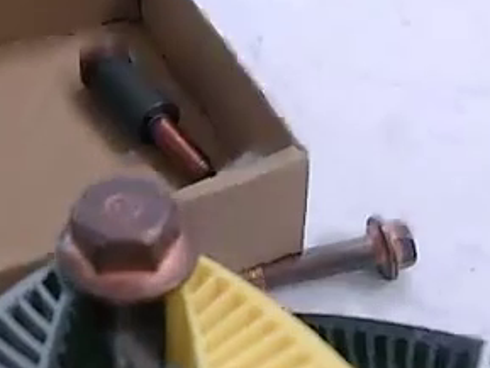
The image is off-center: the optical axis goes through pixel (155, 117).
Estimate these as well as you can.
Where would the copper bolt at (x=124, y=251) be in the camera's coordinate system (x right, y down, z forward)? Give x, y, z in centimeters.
(-0.4, 1.9, 11.0)
